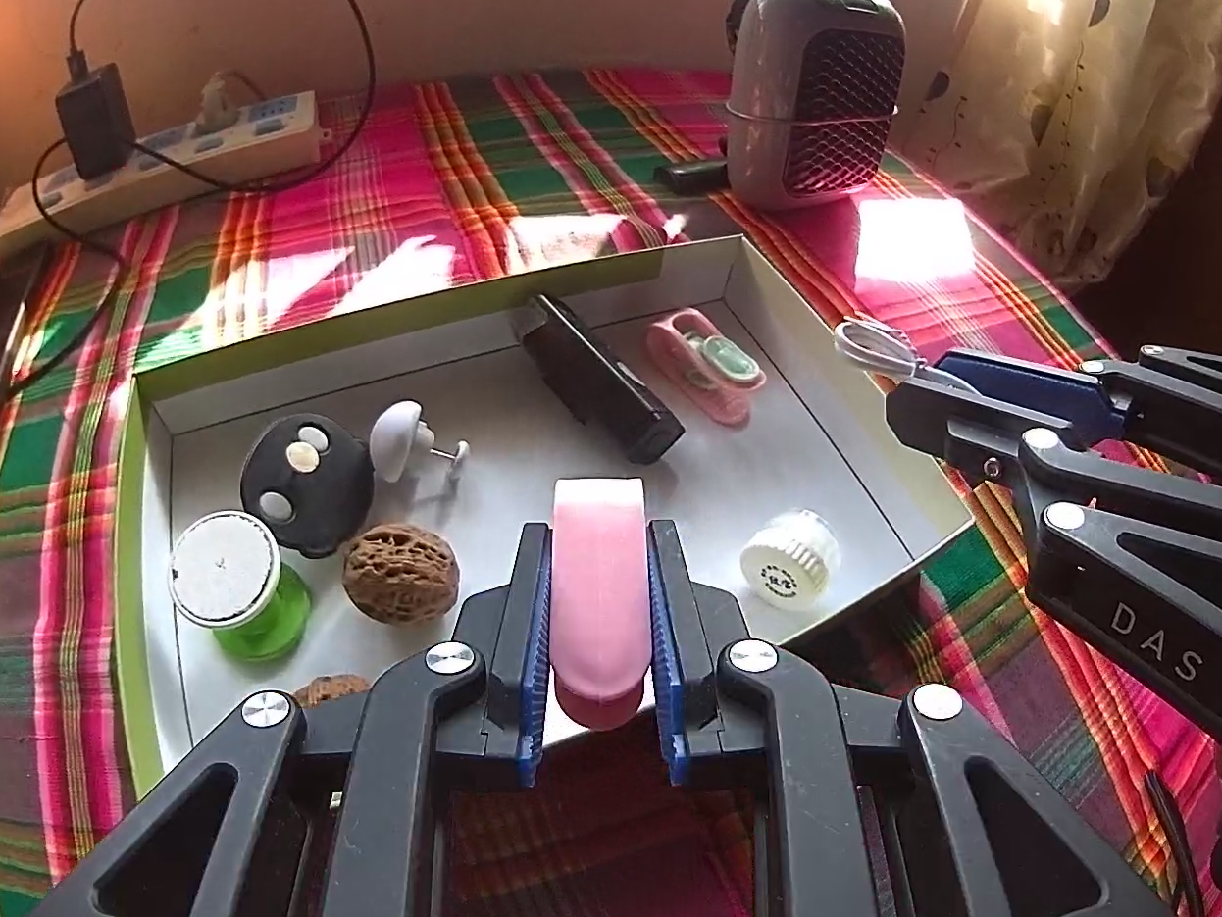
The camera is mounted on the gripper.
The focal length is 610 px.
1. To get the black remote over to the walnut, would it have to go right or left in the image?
Left.
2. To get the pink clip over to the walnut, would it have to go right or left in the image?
Left.
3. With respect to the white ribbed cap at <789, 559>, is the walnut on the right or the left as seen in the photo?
Left.
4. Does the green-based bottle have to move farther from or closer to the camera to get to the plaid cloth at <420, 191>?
Farther.
